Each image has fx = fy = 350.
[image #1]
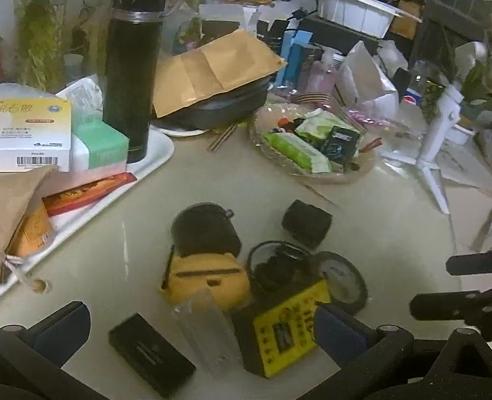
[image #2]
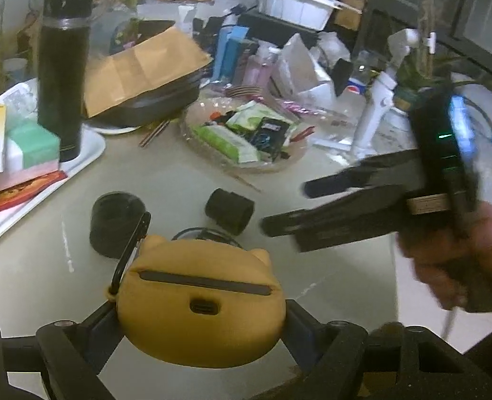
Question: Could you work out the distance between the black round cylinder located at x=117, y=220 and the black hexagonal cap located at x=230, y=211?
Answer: Roughly 137 millimeters.

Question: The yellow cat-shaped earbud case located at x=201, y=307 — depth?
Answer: Roughly 113 millimeters.

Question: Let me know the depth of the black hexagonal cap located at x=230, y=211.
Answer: Roughly 405 millimeters.

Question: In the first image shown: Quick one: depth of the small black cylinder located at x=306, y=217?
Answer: Roughly 388 millimeters.

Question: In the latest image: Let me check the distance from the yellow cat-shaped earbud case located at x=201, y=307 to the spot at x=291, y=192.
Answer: Roughly 435 millimeters.

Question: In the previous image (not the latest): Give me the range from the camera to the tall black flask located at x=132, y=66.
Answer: Roughly 378 millimeters.

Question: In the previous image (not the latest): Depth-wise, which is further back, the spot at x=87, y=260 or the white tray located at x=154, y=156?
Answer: The white tray located at x=154, y=156.

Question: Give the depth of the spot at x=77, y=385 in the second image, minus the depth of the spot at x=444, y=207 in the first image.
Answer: -502 millimeters.

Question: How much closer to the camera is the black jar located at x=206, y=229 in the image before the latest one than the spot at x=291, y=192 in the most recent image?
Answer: 230 millimeters.

